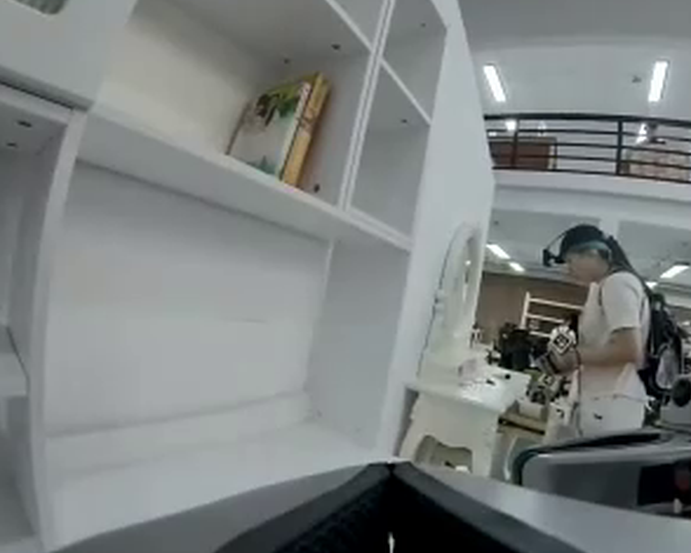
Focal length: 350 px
lens-to-books located at [276, 130] distance: 0.62 m
farther one between the surface at [259, 118] and the surface at [581, 368]: The surface at [581, 368]
the surface at [229, 372] z distance from camera: 0.76 m
camera range to the surface at [299, 532]: 0.06 m
the surface at [189, 95] distance to camera: 0.60 m
the surface at [92, 427] distance from viewpoint: 0.52 m
